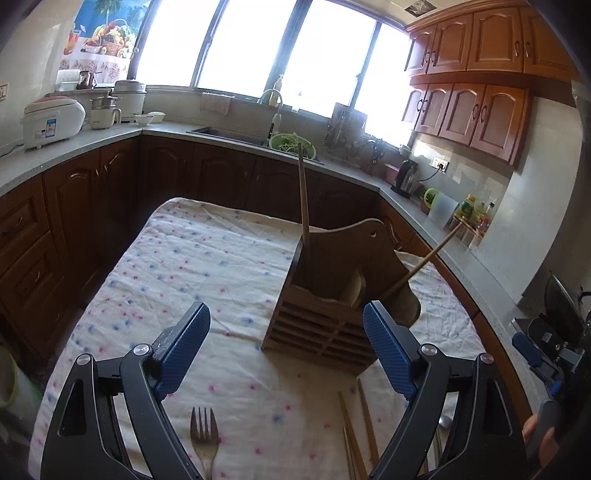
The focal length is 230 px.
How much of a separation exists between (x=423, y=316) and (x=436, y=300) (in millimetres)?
113

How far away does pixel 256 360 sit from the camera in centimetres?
25.2

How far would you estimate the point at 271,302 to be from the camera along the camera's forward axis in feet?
1.123

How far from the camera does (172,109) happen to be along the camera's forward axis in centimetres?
140.9

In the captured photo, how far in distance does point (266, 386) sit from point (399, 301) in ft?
0.606

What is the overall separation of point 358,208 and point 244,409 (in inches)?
49.65

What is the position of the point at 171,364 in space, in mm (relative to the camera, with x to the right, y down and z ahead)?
(-42, 45, 69)

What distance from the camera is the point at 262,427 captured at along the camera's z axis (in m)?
0.179

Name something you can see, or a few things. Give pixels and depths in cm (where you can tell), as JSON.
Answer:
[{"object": "metal fork", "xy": [204, 436]}, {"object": "kettle", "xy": [406, 177], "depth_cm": 124.1}, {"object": "sink", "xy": [229, 135]}, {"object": "green colander", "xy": [294, 146]}, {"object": "kitchen counter", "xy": [111, 137], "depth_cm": 75.5}, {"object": "cloth-covered table", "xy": [192, 266], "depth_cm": 35.5}]

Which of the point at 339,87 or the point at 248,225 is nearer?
the point at 248,225

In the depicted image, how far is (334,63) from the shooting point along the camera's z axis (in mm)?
1421

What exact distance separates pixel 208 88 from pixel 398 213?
1.730m

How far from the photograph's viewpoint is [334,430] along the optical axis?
0.624ft

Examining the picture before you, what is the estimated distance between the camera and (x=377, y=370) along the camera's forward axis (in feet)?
0.907

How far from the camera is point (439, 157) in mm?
1379

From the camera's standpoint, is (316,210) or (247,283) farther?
(316,210)

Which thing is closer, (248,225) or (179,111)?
(248,225)

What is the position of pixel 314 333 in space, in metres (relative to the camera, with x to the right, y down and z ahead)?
(0.033, 0.101, 0.236)
